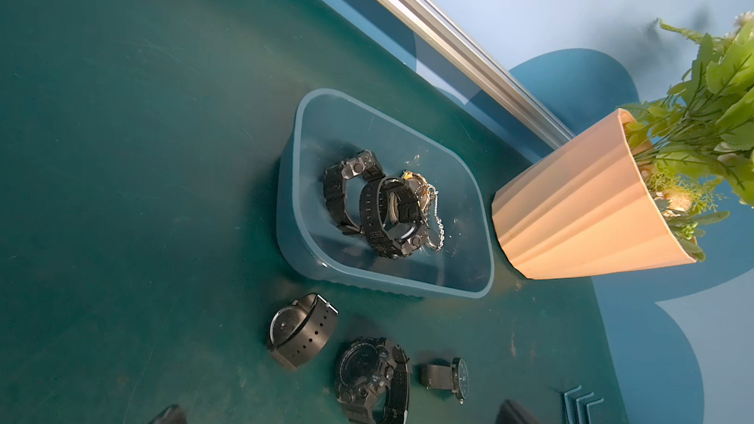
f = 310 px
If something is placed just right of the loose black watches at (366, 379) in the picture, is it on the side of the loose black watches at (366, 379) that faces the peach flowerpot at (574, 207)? yes
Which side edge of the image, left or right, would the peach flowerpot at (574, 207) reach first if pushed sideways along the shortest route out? right
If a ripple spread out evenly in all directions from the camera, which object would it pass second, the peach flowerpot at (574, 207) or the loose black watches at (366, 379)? the peach flowerpot
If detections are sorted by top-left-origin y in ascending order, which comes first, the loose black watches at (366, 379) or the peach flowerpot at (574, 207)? the peach flowerpot
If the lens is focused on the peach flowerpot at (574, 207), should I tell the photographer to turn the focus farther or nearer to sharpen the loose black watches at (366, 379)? nearer
